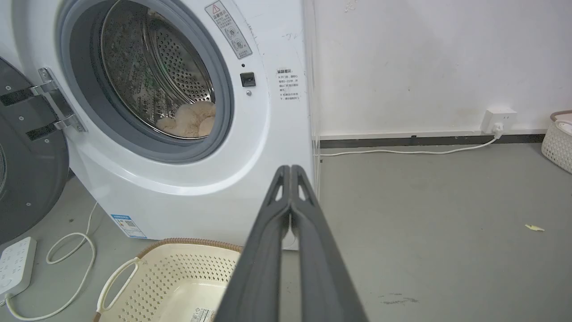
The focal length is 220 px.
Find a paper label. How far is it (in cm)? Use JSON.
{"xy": [126, 224], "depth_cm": 64.7}
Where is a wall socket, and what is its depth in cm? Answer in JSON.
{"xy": [497, 114], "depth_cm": 77.8}
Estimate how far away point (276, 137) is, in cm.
38.5
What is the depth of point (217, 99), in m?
0.379
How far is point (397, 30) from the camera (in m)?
0.706
